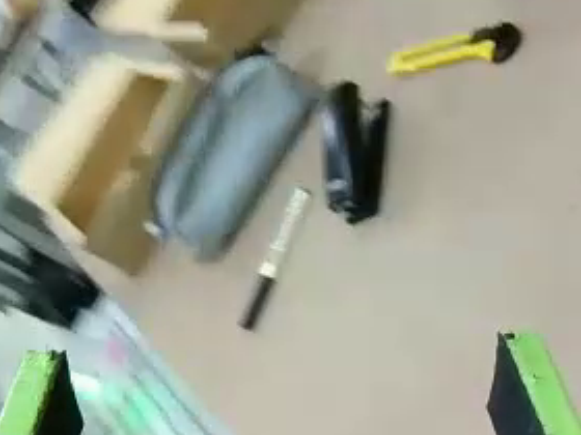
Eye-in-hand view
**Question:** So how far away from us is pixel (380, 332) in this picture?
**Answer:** 53.5cm

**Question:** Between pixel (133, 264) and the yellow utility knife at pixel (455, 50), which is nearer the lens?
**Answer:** the yellow utility knife at pixel (455, 50)

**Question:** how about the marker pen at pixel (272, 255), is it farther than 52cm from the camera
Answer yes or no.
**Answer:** yes

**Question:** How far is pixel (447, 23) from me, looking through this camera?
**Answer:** 65.1cm

